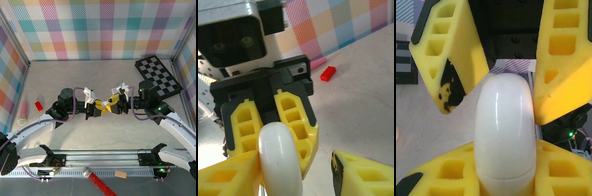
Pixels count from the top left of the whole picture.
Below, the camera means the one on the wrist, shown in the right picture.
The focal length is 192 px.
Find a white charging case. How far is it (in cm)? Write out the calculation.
Location: (504, 128)
Edges: (474, 134), (535, 134)
Size in the image = 535 - 474 = 61 px
Physical size ≈ 1.9 cm
Distance from the camera = focal length × physical size / size in the image = 192 × 1.9 / 61 = 6.0 cm
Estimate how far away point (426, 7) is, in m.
0.107
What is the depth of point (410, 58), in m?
0.545
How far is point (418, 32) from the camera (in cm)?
9.9
